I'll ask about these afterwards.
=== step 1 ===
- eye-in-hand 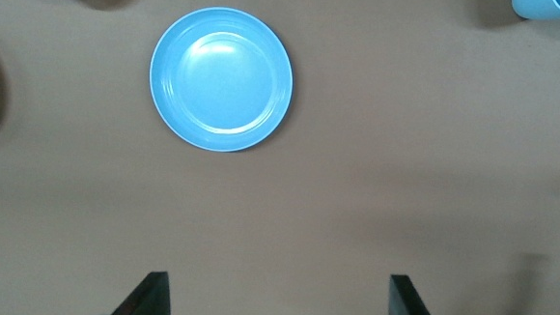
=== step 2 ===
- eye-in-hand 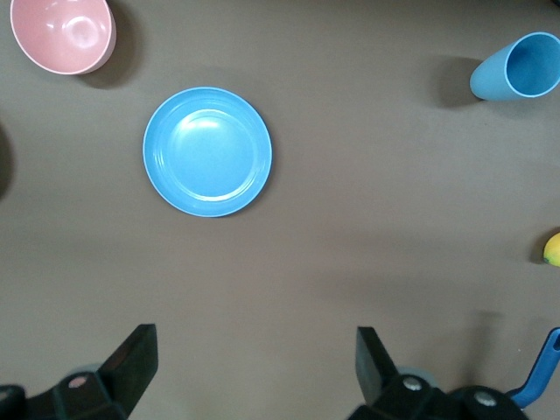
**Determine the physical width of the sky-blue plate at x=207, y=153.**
20.1 cm

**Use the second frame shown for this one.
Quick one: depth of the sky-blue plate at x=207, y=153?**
54.1 cm

